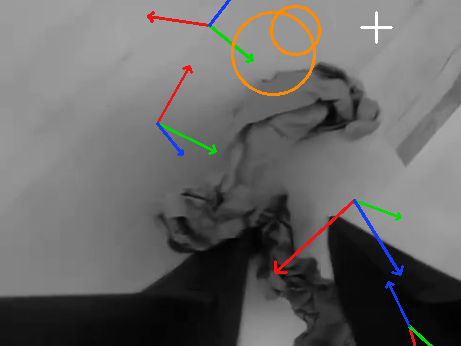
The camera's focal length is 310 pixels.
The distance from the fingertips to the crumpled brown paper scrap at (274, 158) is 30 mm.
